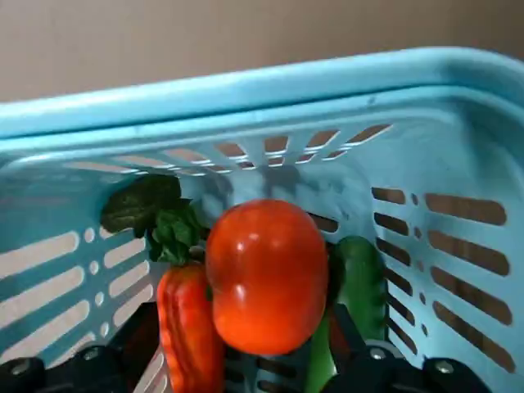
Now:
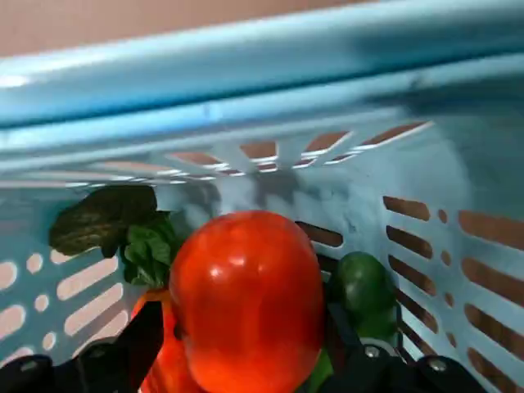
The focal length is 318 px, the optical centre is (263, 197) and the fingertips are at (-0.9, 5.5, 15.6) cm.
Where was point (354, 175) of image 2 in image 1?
[346, 170]
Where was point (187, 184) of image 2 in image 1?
[206, 177]
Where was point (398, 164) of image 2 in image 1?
[380, 159]
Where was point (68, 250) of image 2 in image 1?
[111, 228]
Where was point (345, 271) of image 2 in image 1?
[342, 251]
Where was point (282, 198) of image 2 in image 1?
[286, 190]
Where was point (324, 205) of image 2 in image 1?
[322, 196]
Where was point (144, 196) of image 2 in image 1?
[171, 185]
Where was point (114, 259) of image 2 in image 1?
[142, 240]
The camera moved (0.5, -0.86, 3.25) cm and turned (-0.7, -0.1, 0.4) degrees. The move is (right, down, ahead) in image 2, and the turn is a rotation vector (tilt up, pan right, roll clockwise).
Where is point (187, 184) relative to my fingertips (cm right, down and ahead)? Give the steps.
In image 1: (206, 177)
Lens distortion: small
Corrected for the turn = (206, 177) rotated by (0.7, 0.1, -0.4) degrees = (206, 174)
Disparity in x = 206 - 187 = 19 px
Pixels from centre = 206 - 263 = -57 px
Depth = (focal length × move right - pixels from centre × move ahead) / disparity = (318 × 0.5 - (-57) × 3.25) / 19 = (159 - (-185.25)) / 19 = 344.25 / 19 = 18.1 cm
Right of the camera = (x - centre x) × depth / focal length = (187 - 263) × 18.1 / 318 = -4.3 cm
Down from the camera = (y - centre y) × depth / focal length = (184 - 197) × 18.1 / 318 = -0.7 cm
From the fingertips = (right, down, depth) - fingertips = (-4.3, -0.7, 18.1) - (-0.9, 5.5, 15.6) = (-3.4, -6.2, 2.5) cm
If I closed now, would that point be between the fingertips? no
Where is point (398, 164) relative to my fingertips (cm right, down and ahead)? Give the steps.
In image 1: (380, 159)
Lens distortion: small
Corrected for the turn = (380, 159) rotated by (0.7, 0.1, -0.4) degrees = (381, 154)
Disparity in x = 381 - 398 = -17 px
Pixels from centre = 381 - 263 = 118 px
Depth = (focal length × move right - pixels from centre × move ahead) / disparity = (318 × 0.5 - 118 × 3.25) / (-17) = (159 - 383.5) / (-17) = -224.5 / (-17) = 13.2 cm
Right of the camera = (x - centre x) × depth / focal length = (398 - 263) × 13.2 / 318 = 5.6 cm
Down from the camera = (y - centre y) × depth / focal length = (164 - 197) × 13.2 / 318 = -1.4 cm
From the fingertips = (right, down, depth) - fingertips = (5.6, -1.4, 13.2) - (-0.9, 5.5, 15.6) = (6.5, -6.9, -2.4) cm
If I closed now, would that point be between the fingertips? no
